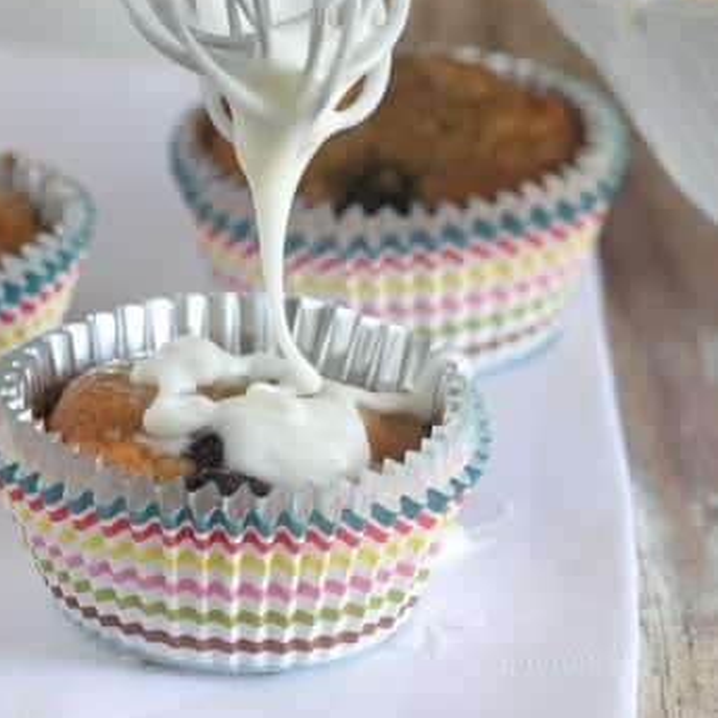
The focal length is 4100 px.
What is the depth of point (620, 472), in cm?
62.3
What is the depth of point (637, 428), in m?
0.651
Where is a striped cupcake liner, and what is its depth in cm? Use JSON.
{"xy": [238, 537], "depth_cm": 54.7}
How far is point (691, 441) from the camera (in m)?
0.645
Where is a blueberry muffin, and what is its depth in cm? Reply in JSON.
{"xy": [435, 203], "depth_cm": 65.1}
